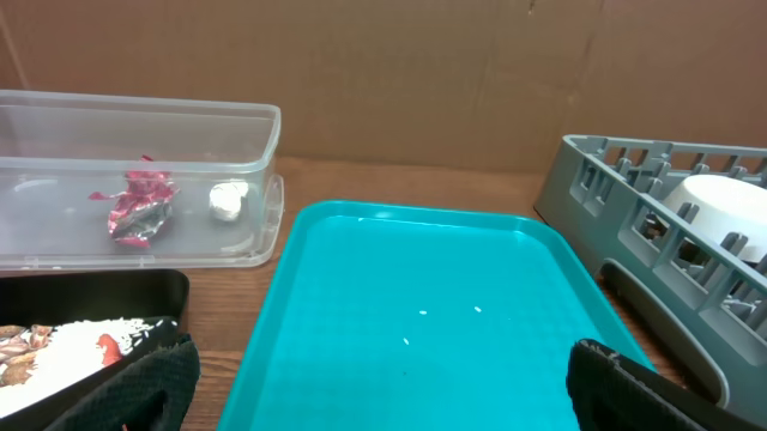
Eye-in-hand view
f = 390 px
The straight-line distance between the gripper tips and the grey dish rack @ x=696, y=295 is 32.2 centimeters.
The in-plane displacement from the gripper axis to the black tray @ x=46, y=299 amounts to 24.5 centimeters left and 10.5 centimeters down.
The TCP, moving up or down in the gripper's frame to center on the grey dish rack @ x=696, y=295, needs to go 11.6 centimeters down.
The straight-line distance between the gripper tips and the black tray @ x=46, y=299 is 30.7 centimeters.
